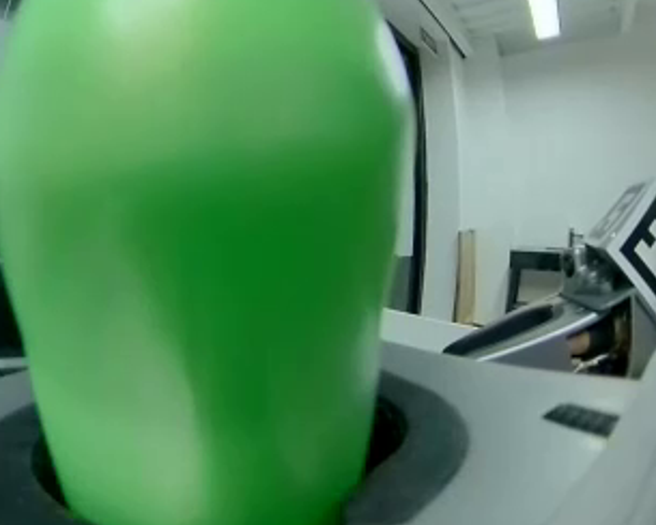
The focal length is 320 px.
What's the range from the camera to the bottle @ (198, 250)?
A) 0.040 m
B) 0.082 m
A)
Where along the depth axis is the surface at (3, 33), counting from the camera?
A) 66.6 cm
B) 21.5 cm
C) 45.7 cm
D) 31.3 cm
C)
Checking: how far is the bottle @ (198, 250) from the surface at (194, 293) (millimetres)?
6 mm
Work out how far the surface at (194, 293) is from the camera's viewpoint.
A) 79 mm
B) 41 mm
B)
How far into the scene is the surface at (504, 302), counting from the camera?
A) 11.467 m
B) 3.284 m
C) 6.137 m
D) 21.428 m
B)
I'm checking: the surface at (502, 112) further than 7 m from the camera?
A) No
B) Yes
A)
